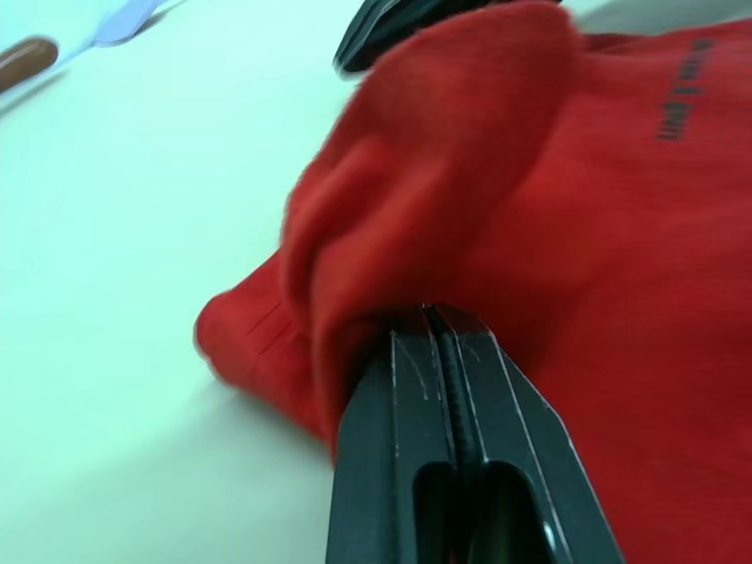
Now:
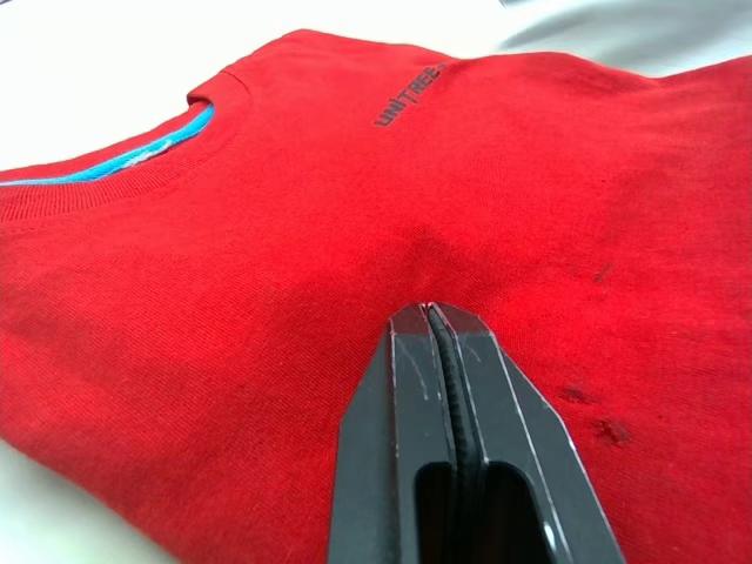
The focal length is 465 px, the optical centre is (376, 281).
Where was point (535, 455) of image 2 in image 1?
on the gripper
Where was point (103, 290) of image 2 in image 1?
hidden
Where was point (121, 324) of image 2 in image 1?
hidden
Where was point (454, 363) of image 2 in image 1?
on the gripper
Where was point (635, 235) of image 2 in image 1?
out of view
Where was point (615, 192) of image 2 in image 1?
out of view
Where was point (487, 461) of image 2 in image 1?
on the gripper
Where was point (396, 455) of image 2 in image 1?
on the gripper
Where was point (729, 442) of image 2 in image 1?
out of view
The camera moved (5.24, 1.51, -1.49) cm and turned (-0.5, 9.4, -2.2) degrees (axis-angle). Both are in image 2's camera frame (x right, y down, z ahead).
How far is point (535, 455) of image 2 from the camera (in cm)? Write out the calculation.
In image 1: it moves with the camera, so can't triangulate
Estimated depth ~ 5.7 cm
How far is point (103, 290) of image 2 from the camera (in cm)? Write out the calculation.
In image 1: hidden, so can't triangulate
Estimated depth ~ 10.4 cm
